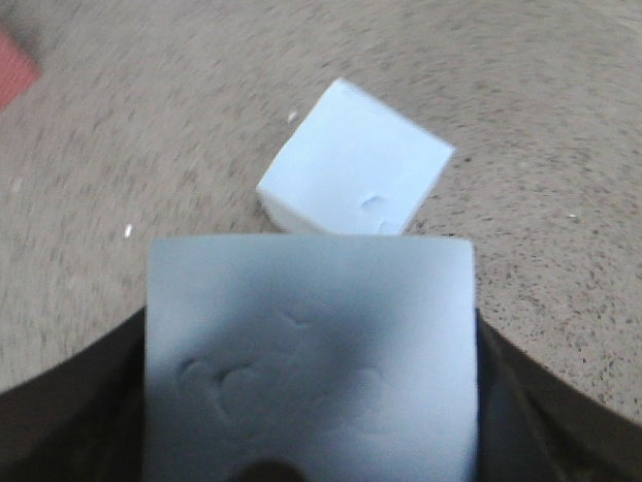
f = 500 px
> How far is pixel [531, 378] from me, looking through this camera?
0.083 m
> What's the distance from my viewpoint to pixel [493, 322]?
0.250 m
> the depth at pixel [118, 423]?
0.082 m
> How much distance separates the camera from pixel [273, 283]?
0.084 m
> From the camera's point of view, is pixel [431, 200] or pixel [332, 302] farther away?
Pixel [431, 200]
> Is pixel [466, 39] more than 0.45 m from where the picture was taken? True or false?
False
